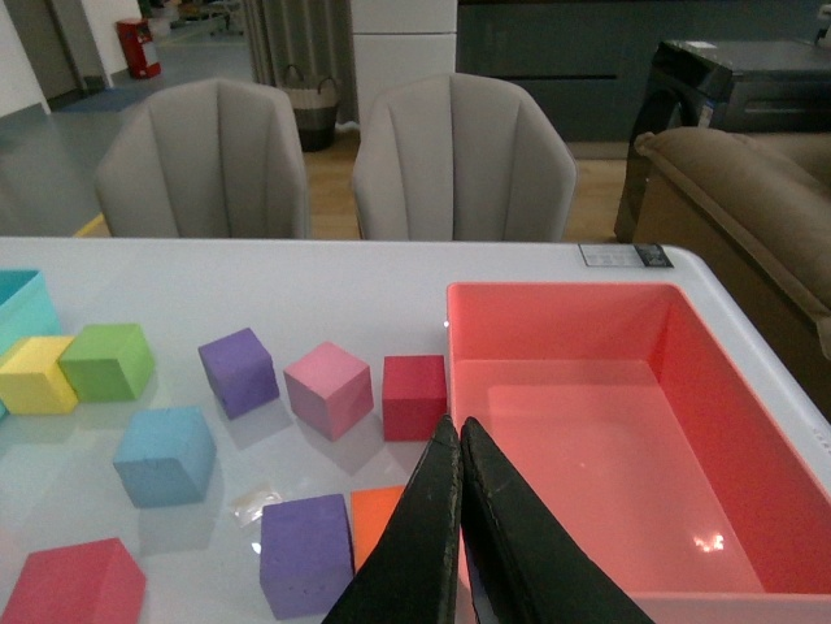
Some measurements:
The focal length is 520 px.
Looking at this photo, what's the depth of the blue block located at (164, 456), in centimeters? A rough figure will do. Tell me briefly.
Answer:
The range from the camera to the blue block located at (164, 456) is 42 centimeters.
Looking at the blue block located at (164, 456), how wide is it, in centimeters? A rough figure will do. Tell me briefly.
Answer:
To fit around the blue block located at (164, 456), the fingers should spread 9 centimeters.
